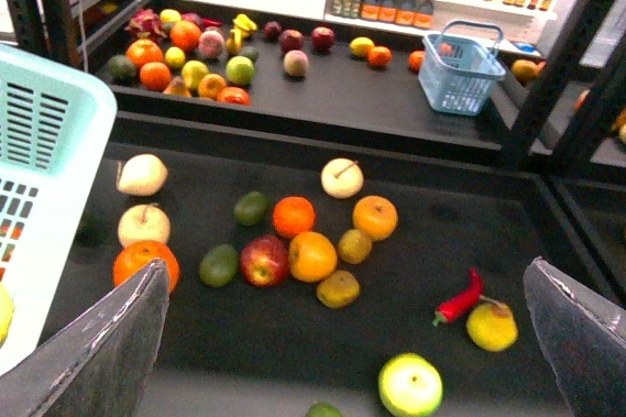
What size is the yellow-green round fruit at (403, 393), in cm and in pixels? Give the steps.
Physical size: about 8.5 cm
Edge pixels: (387, 410), (432, 365)
Size in the image = sqrt((432 - 387)^2 + (410 - 365)^2) = 64 px
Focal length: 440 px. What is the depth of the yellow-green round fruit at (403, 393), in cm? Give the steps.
Distance from the camera = focal length * physical size / size in the image = 440 * 8.5 / 64 = 58.4 cm
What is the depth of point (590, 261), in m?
0.816
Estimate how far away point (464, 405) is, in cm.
62.5
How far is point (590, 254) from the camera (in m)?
0.860
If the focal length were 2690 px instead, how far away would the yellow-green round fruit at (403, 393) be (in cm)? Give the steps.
Distance from the camera = focal length * physical size / size in the image = 2690 * 8.5 / 64 = 357.3 cm
